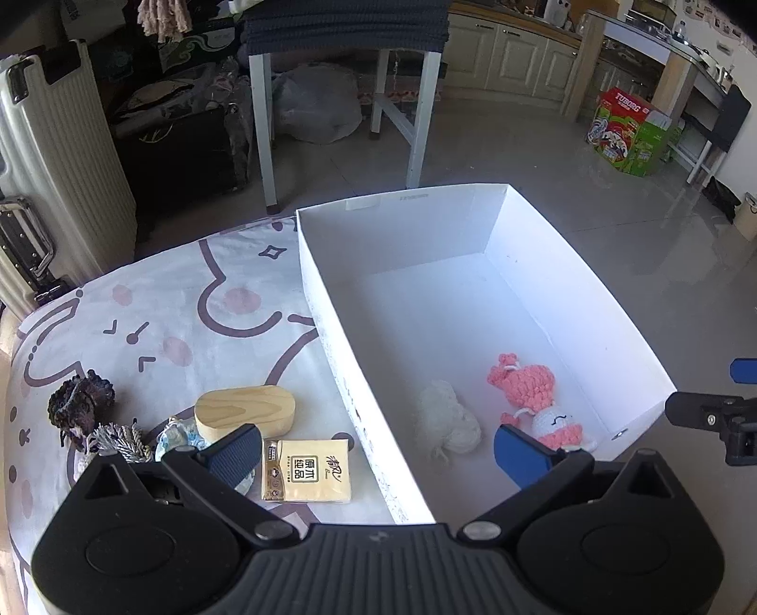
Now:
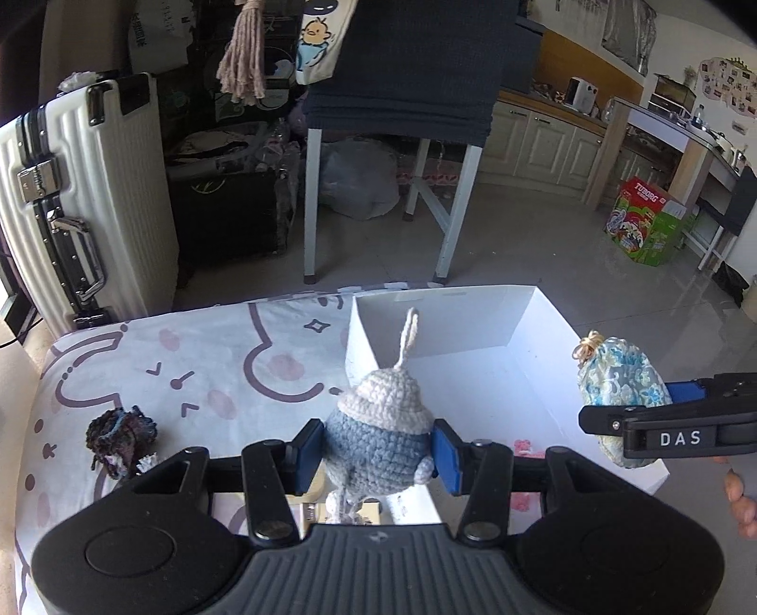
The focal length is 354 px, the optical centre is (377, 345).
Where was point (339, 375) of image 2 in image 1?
[298, 301]
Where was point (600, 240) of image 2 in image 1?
[582, 150]
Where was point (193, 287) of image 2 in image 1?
[155, 238]
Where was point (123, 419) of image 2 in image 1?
[78, 387]
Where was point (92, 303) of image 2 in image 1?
[47, 276]
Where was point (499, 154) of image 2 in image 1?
[468, 68]
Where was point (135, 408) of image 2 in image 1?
[90, 372]
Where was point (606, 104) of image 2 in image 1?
[580, 19]
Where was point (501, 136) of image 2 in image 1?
[469, 51]
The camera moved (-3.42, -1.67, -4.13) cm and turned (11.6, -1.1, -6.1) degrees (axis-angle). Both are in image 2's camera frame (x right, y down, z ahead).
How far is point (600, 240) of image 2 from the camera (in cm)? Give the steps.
In image 1: (582, 150)
Lens distortion: too large to triangulate
Estimated depth ≈ 136.6 cm
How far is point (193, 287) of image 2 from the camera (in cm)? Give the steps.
In image 1: (155, 238)
Lens distortion: too large to triangulate
Estimated depth ≈ 77.7 cm
